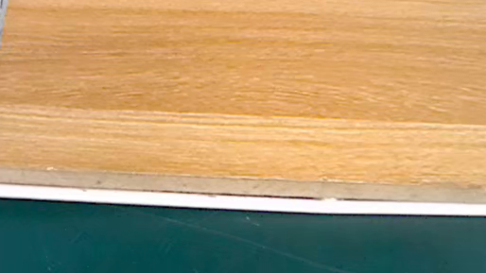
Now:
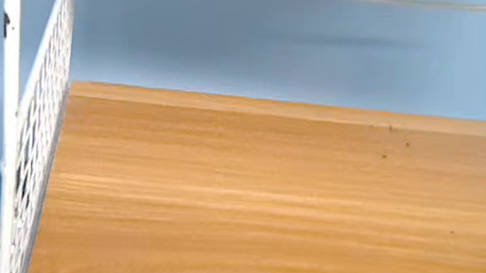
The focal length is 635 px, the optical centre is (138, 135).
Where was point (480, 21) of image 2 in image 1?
out of view
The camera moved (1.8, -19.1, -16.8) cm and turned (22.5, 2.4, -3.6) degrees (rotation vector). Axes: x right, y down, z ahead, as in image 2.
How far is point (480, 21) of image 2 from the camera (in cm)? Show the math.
Same point in image 1: out of view, so can't triangulate
Depth ≈ 47.6 cm
